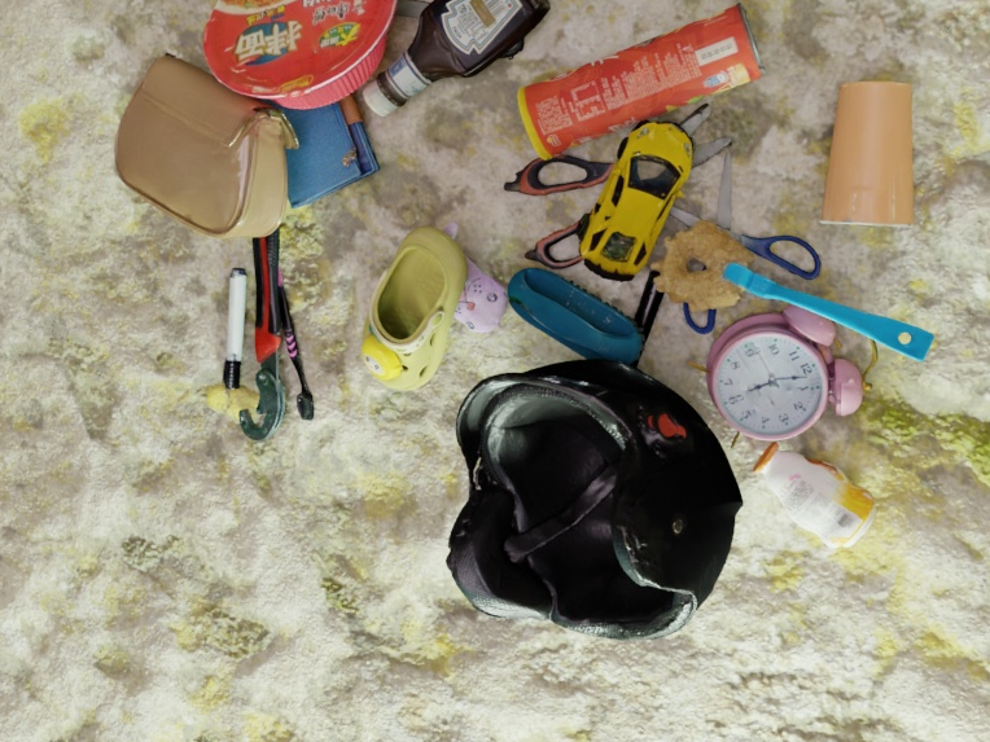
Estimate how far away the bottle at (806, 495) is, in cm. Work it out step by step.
Opposite edges: (760, 456), (865, 531)
Actual size parallel to the image plane ≈ 11.8 cm
Size in the image = √((865 - 760)² + (531 - 456)²) = 129 px
Focal length ≈ 1190 px
Distance = focal length · actual size / size in the image = 1190 · 11.8 / 129 = 108.9 cm
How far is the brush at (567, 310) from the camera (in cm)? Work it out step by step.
Opposite edges: (510, 280), (639, 356)
Actual size parallel to the image plane ≈ 14.1 cm
Size in the image = √((639 - 510)² + (356 - 280)²) = 150 px
Distance = focal length · actual size / size in the image = 1190 · 14.1 / 150 = 111.9 cm
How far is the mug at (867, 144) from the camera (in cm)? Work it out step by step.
Opposite edges: (867, 81), (867, 225)
Actual size parallel to the image plane ≈ 12.5 cm
Size in the image = 225 - 81 = 144 px
Distance = focal length · actual size / size in the image = 1190 · 12.5 / 144 = 103.3 cm
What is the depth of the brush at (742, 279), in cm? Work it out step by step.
Opposite edges: (664, 263), (934, 337)
Actual size parallel to the image plane ≈ 24.4 cm
Size in the image = √((934 - 664)² + (337 - 263)²) = 280 px
Distance = focal length · actual size / size in the image = 1190 · 24.4 / 280 = 103.7 cm
